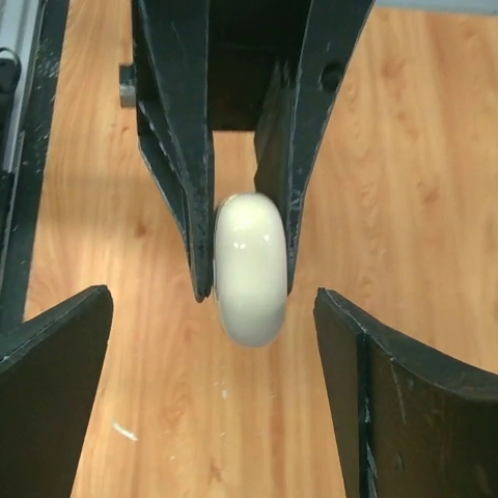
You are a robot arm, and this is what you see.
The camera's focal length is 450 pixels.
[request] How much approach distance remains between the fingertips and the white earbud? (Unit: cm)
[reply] 0.8 cm
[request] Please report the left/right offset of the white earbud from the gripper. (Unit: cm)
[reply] right by 1.3 cm
